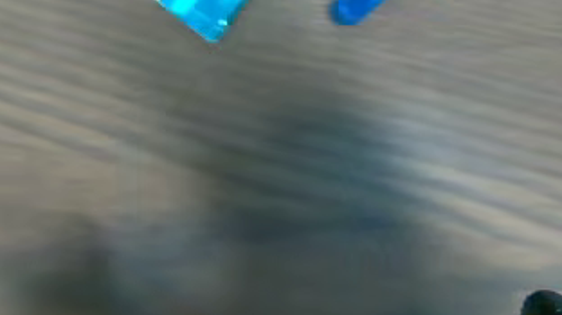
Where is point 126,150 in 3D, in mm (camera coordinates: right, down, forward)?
(-50, -2, 185)

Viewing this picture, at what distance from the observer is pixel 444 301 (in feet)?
0.598

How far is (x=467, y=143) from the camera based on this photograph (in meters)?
0.204

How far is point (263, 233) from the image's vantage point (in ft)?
0.596

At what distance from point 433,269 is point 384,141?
4.3cm

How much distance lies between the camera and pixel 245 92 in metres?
0.199

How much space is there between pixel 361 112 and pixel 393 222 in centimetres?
3.9

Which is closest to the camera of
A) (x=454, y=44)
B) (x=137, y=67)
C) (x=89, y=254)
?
(x=89, y=254)

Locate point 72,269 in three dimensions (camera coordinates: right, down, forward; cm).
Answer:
(-6.1, 3.3, 16.9)

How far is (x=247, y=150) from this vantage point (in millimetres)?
191

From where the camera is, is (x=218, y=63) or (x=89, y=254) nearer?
(x=89, y=254)

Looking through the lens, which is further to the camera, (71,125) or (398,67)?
(398,67)

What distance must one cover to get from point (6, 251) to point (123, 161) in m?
0.044

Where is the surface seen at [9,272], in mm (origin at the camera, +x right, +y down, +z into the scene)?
(-79, 34, 166)

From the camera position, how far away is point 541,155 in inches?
8.13

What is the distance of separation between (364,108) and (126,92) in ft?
0.266

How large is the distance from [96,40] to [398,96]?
10.8 centimetres

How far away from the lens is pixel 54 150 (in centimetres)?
18.1

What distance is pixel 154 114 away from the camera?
0.191 m

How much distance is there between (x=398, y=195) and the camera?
0.193 meters

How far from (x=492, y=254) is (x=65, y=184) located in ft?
0.442

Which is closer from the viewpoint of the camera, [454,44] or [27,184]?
[27,184]

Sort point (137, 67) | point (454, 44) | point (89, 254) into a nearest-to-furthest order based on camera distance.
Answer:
point (89, 254)
point (137, 67)
point (454, 44)
